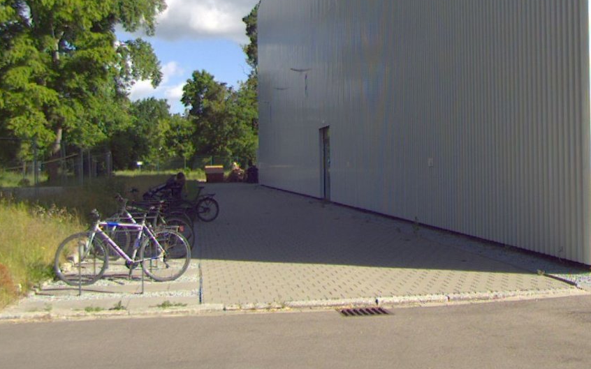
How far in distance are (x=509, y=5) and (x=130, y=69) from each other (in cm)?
5501

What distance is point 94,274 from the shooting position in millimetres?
9472

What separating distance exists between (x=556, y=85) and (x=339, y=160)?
15.0 metres

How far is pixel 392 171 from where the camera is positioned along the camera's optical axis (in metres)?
17.6

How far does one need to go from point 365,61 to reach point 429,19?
5609 mm

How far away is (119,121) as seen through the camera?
202ft

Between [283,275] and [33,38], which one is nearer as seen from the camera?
[283,275]

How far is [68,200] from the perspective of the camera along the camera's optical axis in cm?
1542

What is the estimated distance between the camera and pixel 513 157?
10.9 metres

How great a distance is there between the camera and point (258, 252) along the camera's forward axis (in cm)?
1162

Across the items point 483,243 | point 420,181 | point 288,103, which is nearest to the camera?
point 483,243

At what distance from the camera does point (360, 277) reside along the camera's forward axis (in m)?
8.89

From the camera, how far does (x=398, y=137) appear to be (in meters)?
17.1

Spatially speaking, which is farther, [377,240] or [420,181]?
[420,181]

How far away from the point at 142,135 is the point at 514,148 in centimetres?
5437

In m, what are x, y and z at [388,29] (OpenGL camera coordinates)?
(2.44, 3.91, -17.80)

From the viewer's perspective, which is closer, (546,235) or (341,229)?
(546,235)

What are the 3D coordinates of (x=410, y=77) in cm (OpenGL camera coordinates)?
(272, 244, -1610)

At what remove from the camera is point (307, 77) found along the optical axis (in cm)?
3087

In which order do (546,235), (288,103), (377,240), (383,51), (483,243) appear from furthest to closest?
(288,103) → (383,51) → (377,240) → (483,243) → (546,235)

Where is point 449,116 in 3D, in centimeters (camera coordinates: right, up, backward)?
(309, 132, -1366)

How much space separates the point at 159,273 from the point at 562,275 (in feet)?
17.3

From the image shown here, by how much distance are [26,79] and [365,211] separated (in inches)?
1157
